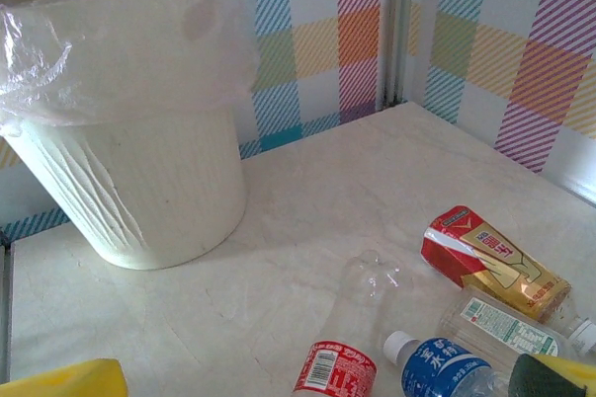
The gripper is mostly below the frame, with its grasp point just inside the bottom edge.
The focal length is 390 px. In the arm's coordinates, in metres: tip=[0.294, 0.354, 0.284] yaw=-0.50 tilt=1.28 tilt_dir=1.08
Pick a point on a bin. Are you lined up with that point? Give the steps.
Bin: pixel (138, 181)
Going straight down, the gripper lands: below the image
Offset right in the image ≈ -0.180 m
Offset up in the image ≈ 0.271 m
Image right, in the arm's axes = (cos(yaw), sin(yaw)) = (cos(-0.50), sin(-0.50)) = (0.878, -0.479)
Image up, in the arm's axes = (-sin(yaw), cos(yaw)) = (0.479, 0.878)
Move = offset right × image right + offset up × image up = -0.180 × (0.878, -0.479) + 0.271 × (0.479, 0.878) = (-0.028, 0.324) m
Goal = tip + move = (0.294, 0.354) + (-0.028, 0.324) = (0.266, 0.678) m
Distance to move = √((-0.028)² + 0.324²) = 0.325 m
Lined up (within 0.02 m)? 0.325 ≥ 0.02, so no
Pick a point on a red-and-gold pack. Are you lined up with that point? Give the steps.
Red-and-gold pack: pixel (494, 265)
Going straight down, the gripper lands: below the image
Offset right in the image ≈ 0.166 m
Offset up in the image ≈ 0.209 m
Image right, in the arm's axes = (cos(yaw), sin(yaw)) = (cos(-0.50), sin(-0.50)) = (0.878, -0.479)
Image up, in the arm's axes = (-sin(yaw), cos(yaw)) = (0.479, 0.878)
Move = offset right × image right + offset up × image up = 0.166 × (0.878, -0.479) + 0.209 × (0.479, 0.878) = (0.246, 0.104) m
Goal = tip + move = (0.294, 0.354) + (0.246, 0.104) = (0.540, 0.458) m
Distance to move = √(0.246² + 0.104²) = 0.267 m
Lined up (within 0.02 m)? 0.267 ≥ 0.02, so no
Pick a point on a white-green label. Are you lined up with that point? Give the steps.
White-green label: pixel (504, 329)
Going straight down, the gripper lands: below the image
Offset right in the image ≈ 0.153 m
Offset up in the image ≈ 0.141 m
Image right, in the arm's axes = (cos(yaw), sin(yaw)) = (cos(-0.50), sin(-0.50)) = (0.878, -0.479)
Image up, in the arm's axes = (-sin(yaw), cos(yaw)) = (0.479, 0.878)
Move = offset right × image right + offset up × image up = 0.153 × (0.878, -0.479) + 0.141 × (0.479, 0.878) = (0.202, 0.051) m
Goal = tip + move = (0.294, 0.354) + (0.202, 0.051) = (0.496, 0.405) m
Distance to move = √(0.202² + 0.051²) = 0.208 m
Lined up (within 0.02 m)? 0.208 ≥ 0.02, so no
